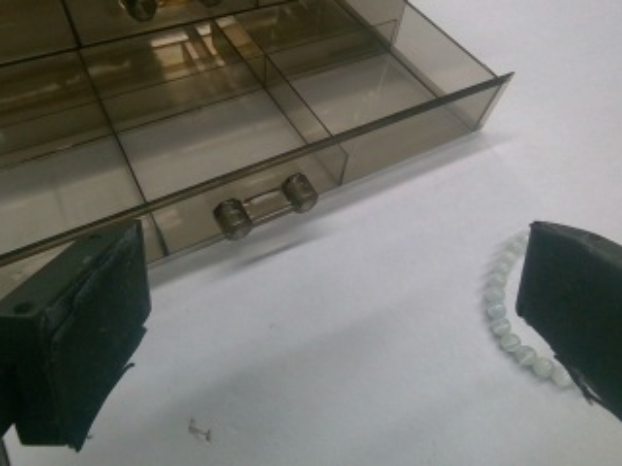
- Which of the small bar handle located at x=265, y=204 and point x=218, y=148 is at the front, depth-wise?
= small bar handle located at x=265, y=204
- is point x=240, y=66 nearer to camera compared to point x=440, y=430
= no
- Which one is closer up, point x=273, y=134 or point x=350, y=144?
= point x=350, y=144
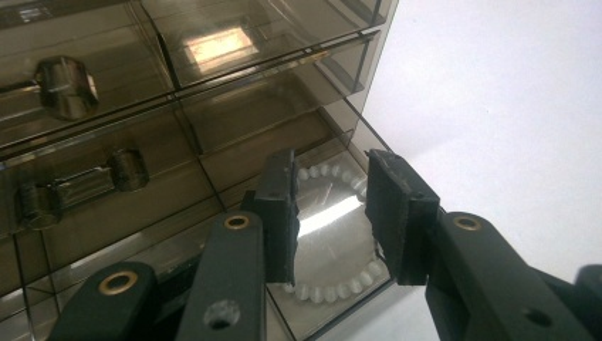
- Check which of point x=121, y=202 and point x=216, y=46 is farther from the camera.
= point x=121, y=202
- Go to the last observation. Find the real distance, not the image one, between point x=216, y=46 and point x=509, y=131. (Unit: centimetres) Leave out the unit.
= 18.1
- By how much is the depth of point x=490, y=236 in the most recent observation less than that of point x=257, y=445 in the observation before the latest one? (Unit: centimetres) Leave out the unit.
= 4.6
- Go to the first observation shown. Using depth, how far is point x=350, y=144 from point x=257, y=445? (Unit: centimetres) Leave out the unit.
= 9.9
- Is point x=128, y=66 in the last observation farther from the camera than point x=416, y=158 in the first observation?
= no
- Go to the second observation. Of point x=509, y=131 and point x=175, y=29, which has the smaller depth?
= point x=175, y=29
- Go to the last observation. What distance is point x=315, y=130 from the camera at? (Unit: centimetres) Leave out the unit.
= 17.4
